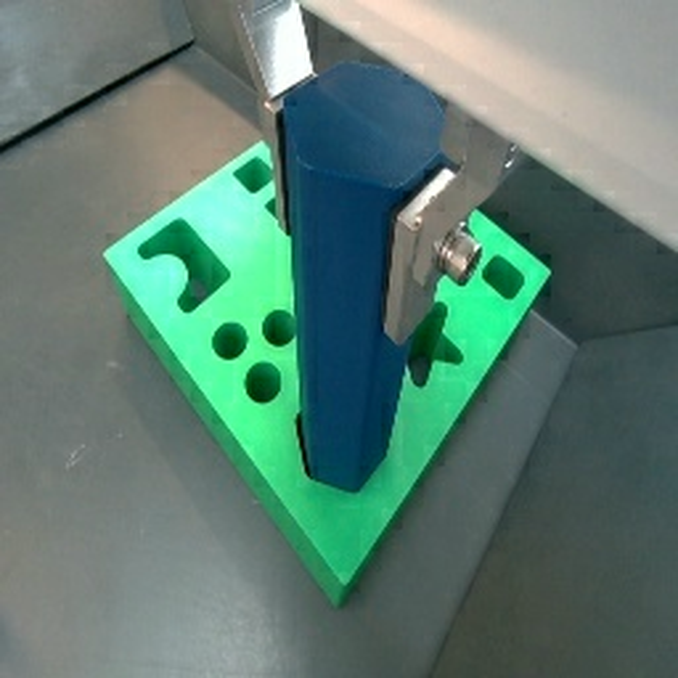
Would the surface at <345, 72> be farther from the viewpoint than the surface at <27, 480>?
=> Nope
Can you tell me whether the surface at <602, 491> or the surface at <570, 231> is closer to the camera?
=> The nearer one is the surface at <602, 491>.
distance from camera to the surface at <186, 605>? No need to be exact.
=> 24cm or so.
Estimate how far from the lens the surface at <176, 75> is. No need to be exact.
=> 47cm from the camera.
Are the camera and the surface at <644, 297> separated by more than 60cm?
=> Nope
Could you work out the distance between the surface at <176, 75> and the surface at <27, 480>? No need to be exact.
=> Roughly 36cm.
